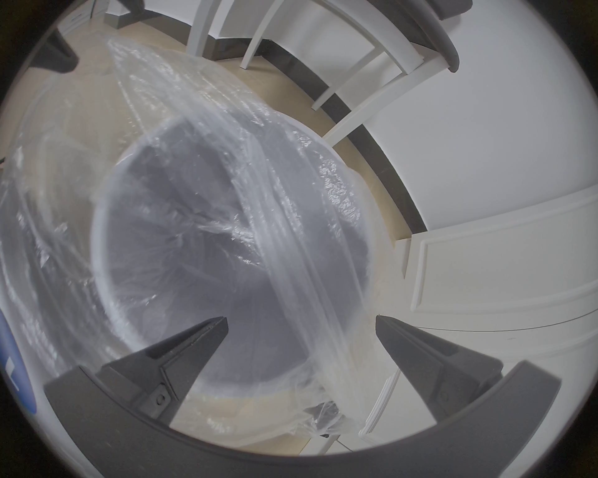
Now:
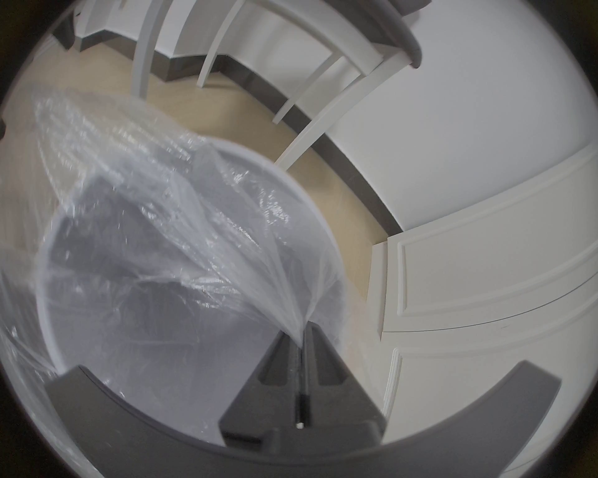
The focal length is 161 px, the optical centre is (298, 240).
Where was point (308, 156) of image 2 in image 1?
[343, 144]
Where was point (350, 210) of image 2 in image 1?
[378, 202]
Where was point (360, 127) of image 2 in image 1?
[397, 122]
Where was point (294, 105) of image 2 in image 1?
[334, 94]
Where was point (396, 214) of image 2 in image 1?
[422, 213]
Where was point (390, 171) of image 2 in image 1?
[423, 168]
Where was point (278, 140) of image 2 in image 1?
[316, 126]
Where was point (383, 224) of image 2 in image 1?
[408, 221]
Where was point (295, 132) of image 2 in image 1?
[333, 120]
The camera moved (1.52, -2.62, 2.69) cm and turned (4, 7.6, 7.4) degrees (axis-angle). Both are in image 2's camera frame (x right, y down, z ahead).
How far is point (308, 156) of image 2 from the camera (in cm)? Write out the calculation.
In image 1: (343, 144)
Lens distortion: too large to triangulate
Estimated depth: about 62.7 cm
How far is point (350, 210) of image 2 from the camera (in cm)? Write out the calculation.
In image 1: (378, 202)
Lens distortion: too large to triangulate
Estimated depth: about 70.3 cm
